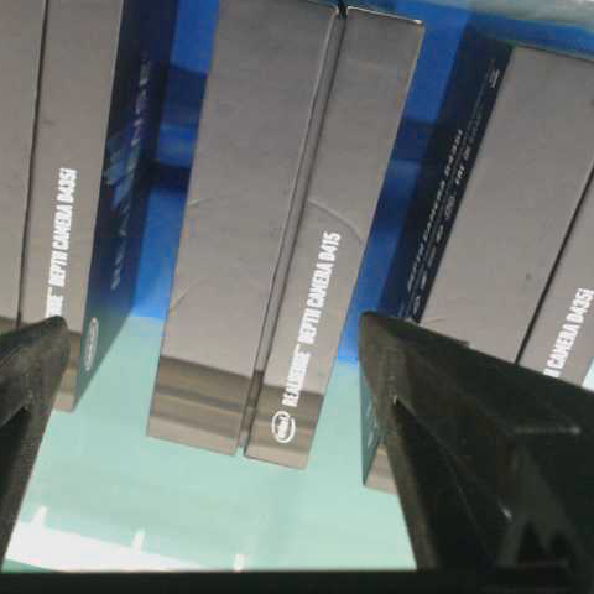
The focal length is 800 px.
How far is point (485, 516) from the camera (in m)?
0.122
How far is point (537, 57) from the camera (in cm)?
21.1
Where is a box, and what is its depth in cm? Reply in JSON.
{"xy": [380, 48], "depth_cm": 21.5}
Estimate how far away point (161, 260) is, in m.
0.343
